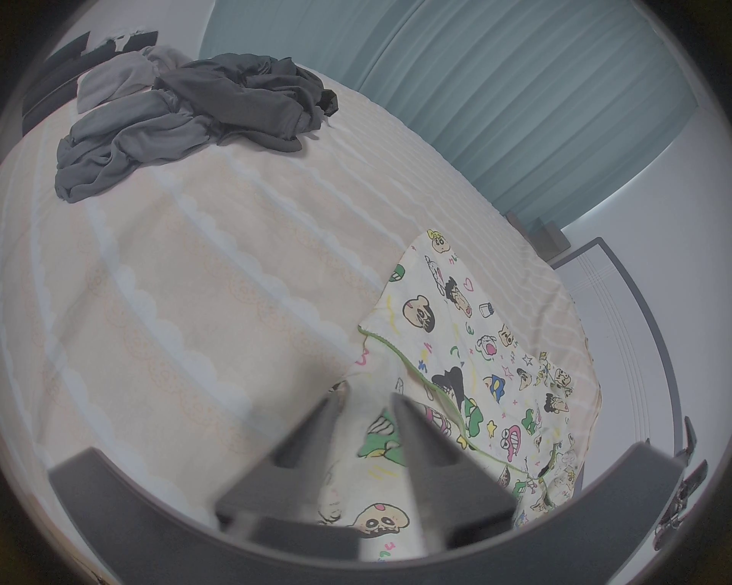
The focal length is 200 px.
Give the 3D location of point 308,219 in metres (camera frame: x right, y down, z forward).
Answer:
(-0.058, -0.074, 0.191)

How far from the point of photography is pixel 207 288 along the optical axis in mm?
116

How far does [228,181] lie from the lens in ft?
0.525

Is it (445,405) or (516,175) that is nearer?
(445,405)

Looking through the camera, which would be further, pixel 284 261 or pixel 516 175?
pixel 516 175

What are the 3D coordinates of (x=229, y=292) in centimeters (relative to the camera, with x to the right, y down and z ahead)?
(-9.6, 0.0, 12.4)

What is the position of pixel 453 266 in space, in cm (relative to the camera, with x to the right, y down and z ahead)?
(13.7, -4.0, 29.0)

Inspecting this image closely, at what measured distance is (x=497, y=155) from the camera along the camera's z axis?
0.948m

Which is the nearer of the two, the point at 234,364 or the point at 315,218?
the point at 234,364

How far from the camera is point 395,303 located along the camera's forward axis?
0.184 meters

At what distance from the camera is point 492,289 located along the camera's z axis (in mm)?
354

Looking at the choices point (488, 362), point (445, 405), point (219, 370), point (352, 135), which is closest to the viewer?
point (219, 370)

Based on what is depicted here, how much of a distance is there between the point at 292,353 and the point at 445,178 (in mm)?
718

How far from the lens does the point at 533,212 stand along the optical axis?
3.690ft

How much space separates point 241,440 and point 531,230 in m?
1.868

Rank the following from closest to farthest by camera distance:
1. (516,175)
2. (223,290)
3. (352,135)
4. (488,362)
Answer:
(223,290) → (488,362) → (352,135) → (516,175)

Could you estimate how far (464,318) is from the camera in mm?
249

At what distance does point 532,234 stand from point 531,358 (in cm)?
143.4

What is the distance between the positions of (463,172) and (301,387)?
1495 mm

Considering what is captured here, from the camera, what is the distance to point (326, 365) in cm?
13.6

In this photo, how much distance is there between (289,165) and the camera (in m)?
0.217

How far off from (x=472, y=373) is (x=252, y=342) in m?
0.227

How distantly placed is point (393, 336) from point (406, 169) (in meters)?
0.432
